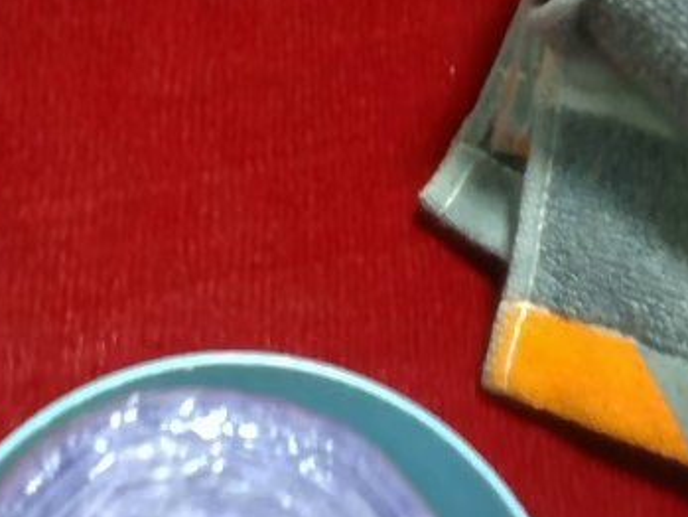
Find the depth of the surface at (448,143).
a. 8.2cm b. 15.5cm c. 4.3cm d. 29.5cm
d

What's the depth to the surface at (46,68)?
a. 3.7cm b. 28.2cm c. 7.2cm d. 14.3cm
b

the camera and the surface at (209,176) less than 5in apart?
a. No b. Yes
a

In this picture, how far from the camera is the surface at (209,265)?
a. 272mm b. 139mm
a

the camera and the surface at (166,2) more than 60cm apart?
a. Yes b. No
b

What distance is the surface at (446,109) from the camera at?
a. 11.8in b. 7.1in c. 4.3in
a

